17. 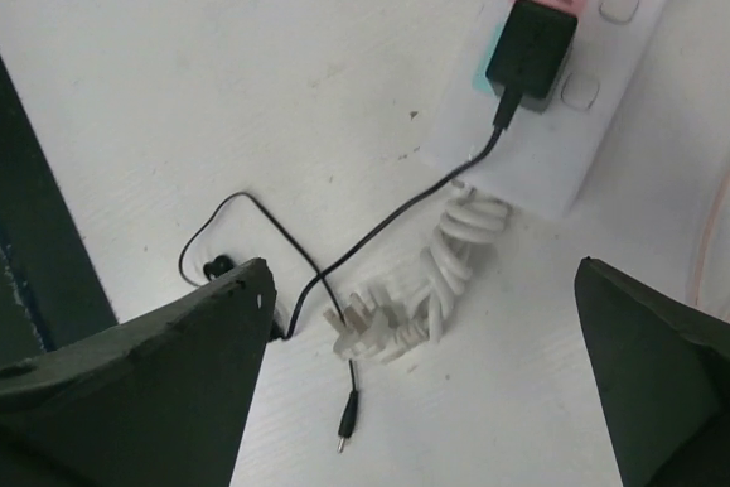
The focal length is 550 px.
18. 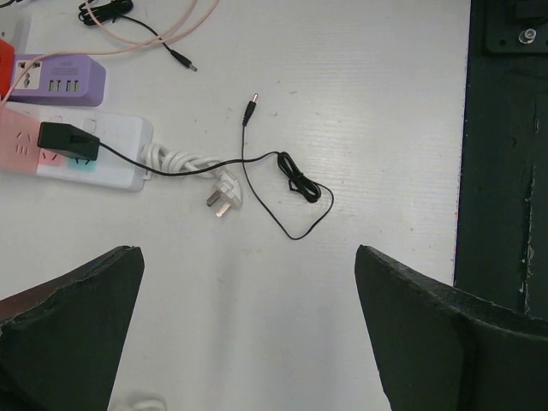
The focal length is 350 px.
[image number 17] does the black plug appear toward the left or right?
Right.
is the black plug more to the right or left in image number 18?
Left.
